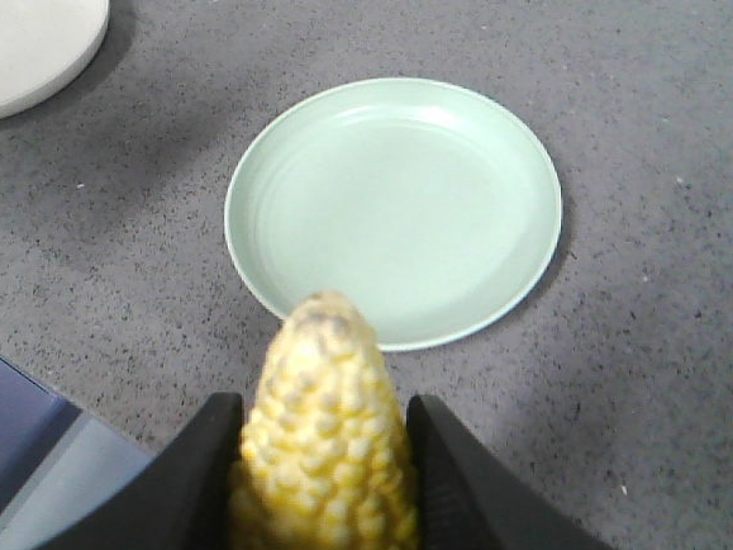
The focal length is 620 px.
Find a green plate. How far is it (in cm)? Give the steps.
Position in the image: (405, 195)
Opposite edges: (239, 161), (550, 258)
Size in pixels = √((550 - 239)² + (258 - 161)²) = 326 px
Real size ≈ 19.6 cm
Depth = focal length × real size / size in pixels = 620 × 19.6 / 326 = 37.3 cm
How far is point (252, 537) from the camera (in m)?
0.093
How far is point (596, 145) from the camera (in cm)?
40.7
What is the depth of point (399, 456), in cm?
9.6
